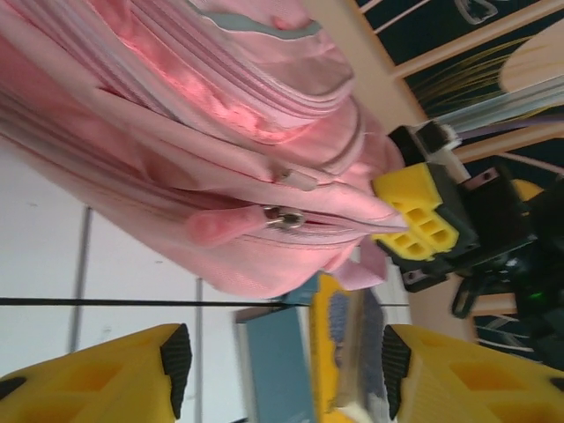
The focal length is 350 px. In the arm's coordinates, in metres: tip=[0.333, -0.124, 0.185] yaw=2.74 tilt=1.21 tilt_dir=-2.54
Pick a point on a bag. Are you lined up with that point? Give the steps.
Bag: pixel (175, 133)
Spot straight below the gripper: (18, 358)
Offset right in the picture ≈ -0.025 m (as if seen from straight overhead; perspective puts the point's pixel right of the landing spot)
Offset up in the picture ≈ 0.067 m
Picture right, in the arm's axes = (cos(yaw), sin(yaw)) = (cos(2.74), sin(2.74)) = (-0.920, 0.391)
Picture up, in the arm's axes = (-sin(yaw), cos(yaw)) = (-0.391, -0.920)
Move = offset right * picture right + offset up * picture up = -0.025 * (-0.920, 0.391) + 0.067 * (-0.391, -0.920) = (-0.003, -0.071) m
Target = tip + move = (0.333, -0.124) + (-0.003, -0.071) = (0.330, -0.195) m
Distance to move = sqrt((-0.003)^2 + (-0.071)^2) = 0.071 m
Lined up (within 0.02 m)? 0.071 >= 0.02, so no
